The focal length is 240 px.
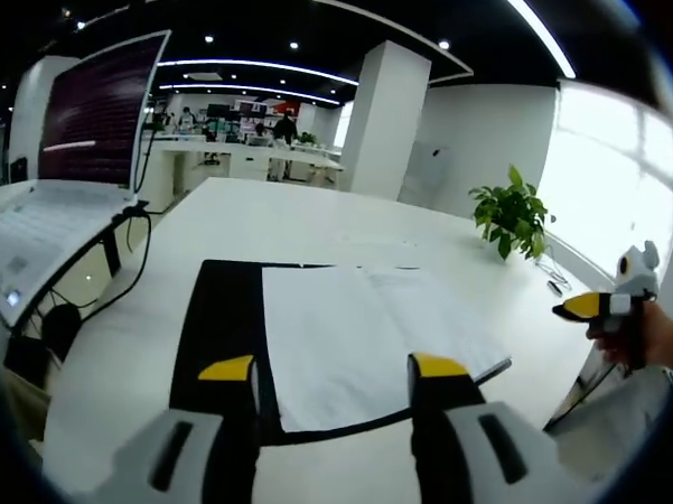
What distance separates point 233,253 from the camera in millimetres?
425

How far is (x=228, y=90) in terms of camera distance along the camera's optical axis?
15.912 feet

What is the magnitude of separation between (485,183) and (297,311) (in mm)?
2978

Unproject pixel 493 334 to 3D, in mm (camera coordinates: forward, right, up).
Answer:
(366, 306, -161)

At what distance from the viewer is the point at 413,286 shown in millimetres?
451

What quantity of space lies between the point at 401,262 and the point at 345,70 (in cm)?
544.9

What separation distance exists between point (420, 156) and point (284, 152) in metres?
2.180

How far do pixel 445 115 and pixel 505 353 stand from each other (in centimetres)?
386.3

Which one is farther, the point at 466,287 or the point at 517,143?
the point at 517,143

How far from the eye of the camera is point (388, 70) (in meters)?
2.245

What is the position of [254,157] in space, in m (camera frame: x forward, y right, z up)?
(2.110, -0.809, 0.940)

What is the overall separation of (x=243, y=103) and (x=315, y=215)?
4821 mm

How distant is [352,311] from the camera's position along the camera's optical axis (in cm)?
34.9

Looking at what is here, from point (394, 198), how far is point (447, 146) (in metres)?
1.199

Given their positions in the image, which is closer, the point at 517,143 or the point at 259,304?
the point at 259,304

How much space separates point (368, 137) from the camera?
2.642 meters

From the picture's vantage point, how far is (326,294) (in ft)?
1.240

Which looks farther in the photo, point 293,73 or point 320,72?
point 293,73

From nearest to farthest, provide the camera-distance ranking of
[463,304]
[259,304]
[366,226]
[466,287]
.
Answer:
1. [259,304]
2. [463,304]
3. [466,287]
4. [366,226]

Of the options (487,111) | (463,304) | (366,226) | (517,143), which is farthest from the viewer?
(487,111)

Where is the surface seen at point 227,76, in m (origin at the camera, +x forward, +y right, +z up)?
(4.504, -2.885, 4.692)

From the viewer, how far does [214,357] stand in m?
0.222

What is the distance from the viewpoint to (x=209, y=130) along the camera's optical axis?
446.9 cm
